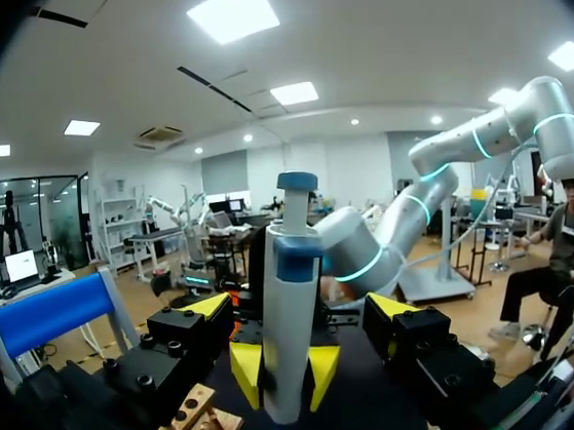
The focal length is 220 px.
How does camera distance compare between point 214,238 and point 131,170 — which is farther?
point 131,170

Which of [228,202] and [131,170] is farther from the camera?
[228,202]

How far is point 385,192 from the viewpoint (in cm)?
491.9

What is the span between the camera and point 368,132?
4.850 meters

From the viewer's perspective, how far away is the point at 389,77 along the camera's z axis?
2.303 m

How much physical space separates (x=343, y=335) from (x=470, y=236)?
4666 millimetres

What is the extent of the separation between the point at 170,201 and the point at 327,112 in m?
4.347

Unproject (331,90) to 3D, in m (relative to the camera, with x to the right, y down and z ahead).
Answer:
(0.639, -1.858, 2.830)

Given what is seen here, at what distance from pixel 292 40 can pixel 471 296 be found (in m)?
3.094

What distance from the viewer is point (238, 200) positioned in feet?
19.052

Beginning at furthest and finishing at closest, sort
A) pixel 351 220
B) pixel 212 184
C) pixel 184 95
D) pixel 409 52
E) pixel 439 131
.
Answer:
1. pixel 212 184
2. pixel 439 131
3. pixel 184 95
4. pixel 409 52
5. pixel 351 220

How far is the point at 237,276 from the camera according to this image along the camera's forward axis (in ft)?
9.754

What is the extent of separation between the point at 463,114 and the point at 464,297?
364.8 centimetres

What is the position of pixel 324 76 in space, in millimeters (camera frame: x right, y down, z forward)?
(475, -1812, 2402)

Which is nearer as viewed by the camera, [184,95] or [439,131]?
[184,95]

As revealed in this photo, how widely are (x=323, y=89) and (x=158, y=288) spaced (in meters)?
3.179

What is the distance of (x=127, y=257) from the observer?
360.6 centimetres

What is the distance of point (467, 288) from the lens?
1513 mm

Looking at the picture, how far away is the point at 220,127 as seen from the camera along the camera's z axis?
13.013 feet

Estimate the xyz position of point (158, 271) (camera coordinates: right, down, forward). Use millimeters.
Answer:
(-1794, 779, 2591)

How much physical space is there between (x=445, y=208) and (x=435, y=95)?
221.8cm

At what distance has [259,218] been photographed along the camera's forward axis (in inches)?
219.80

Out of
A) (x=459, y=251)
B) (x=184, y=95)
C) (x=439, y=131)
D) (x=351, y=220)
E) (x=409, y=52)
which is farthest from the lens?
(x=439, y=131)
